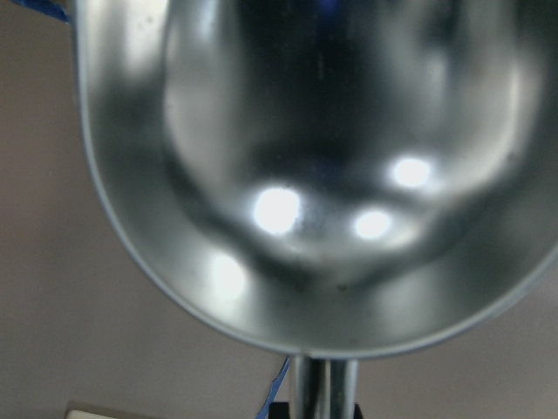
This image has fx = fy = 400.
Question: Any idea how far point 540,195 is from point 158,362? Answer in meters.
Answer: 0.358

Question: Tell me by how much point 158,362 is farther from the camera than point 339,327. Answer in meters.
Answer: 0.276

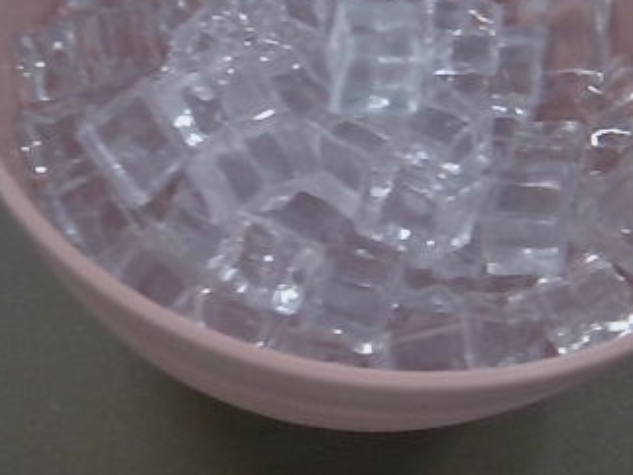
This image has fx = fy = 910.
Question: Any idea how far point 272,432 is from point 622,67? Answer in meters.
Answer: 0.146

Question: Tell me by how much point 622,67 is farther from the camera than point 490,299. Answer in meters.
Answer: 0.037

